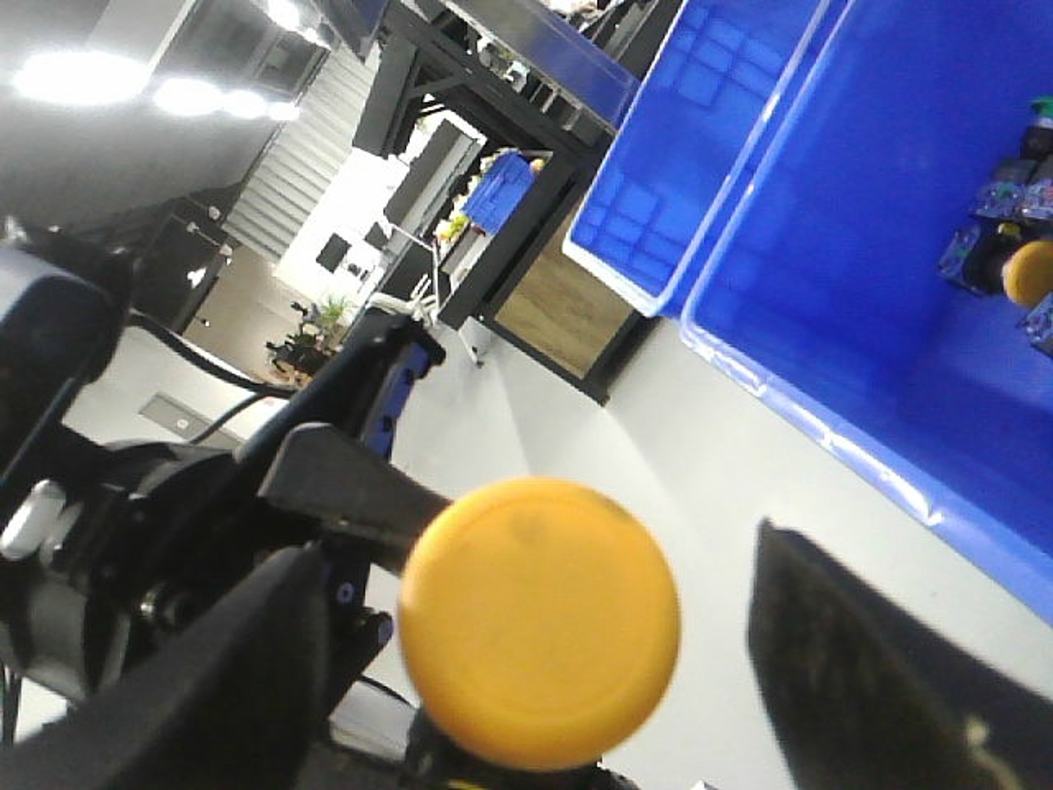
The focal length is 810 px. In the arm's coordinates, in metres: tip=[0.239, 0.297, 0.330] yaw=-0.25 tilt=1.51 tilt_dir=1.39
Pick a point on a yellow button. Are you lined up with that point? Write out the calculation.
Yellow button: pixel (538, 613)
Spot straight below the gripper: (542, 598)
Offset right in the picture ≈ 0.005 m
Offset up in the picture ≈ -0.010 m
Picture right, in the arm's axes = (cos(yaw), sin(yaw)) = (cos(-0.25), sin(-0.25)) = (0.969, -0.247)
Picture up, in the arm's axes = (-sin(yaw), cos(yaw)) = (0.247, 0.969)
Move = offset right · picture right + offset up · picture up = 0.005 · (0.969, -0.247) + (-0.010) · (0.247, 0.969) = (0.002, -0.011) m
Target = tip + move = (0.239, 0.297) + (0.002, -0.011) = (0.241, 0.286) m
Length of the move = √(0.002² + (-0.011)²) = 0.011 m
Lined up (within 0.02 m)? 0.011 < 0.02, so yes
